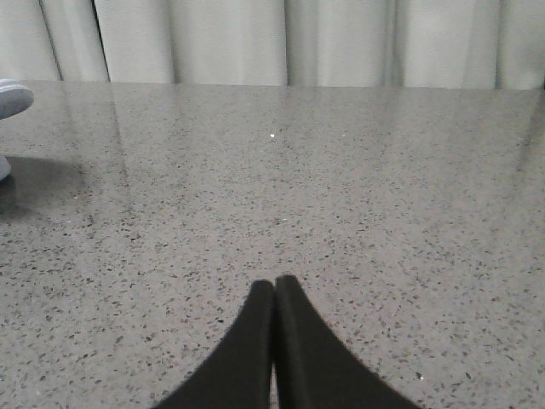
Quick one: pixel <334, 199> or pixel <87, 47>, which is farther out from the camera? pixel <87, 47>
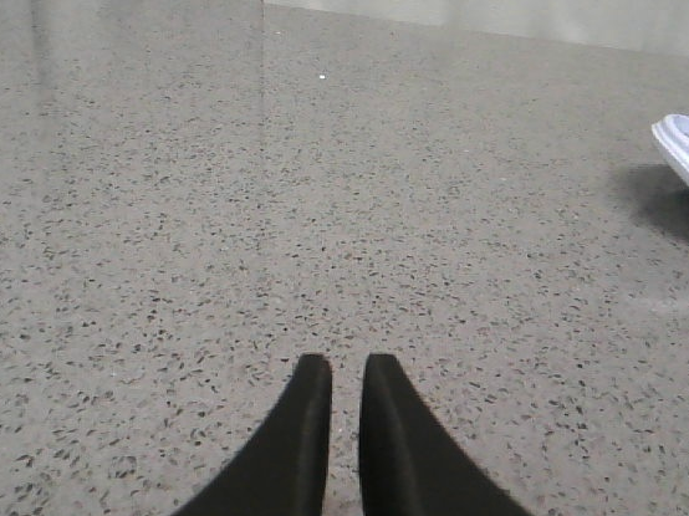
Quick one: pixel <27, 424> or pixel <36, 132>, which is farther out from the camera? pixel <36, 132>
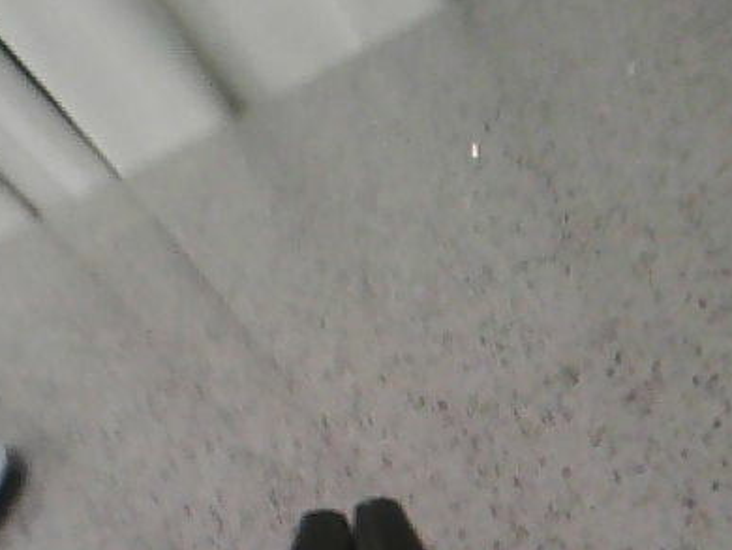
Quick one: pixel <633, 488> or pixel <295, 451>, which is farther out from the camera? pixel <295, 451>
